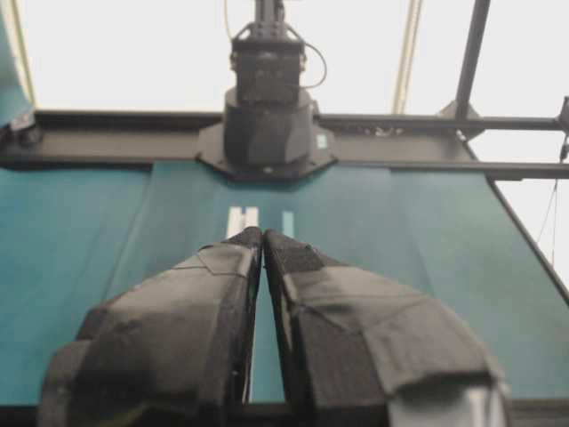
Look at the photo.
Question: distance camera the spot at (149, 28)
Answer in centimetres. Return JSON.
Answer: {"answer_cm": 88.2}

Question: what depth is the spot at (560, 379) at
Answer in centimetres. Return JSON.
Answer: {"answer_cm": 44.6}

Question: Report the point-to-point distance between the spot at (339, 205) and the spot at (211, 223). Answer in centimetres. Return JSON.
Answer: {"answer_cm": 15.4}

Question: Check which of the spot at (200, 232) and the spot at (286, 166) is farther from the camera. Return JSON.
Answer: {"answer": "spot at (286, 166)"}

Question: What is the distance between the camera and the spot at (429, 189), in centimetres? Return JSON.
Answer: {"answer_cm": 71.1}

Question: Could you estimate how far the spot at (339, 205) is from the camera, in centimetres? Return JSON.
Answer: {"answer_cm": 67.0}

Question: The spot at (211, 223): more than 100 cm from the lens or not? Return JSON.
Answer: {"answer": false}

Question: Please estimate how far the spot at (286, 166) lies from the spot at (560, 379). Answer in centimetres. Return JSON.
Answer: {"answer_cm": 40.7}

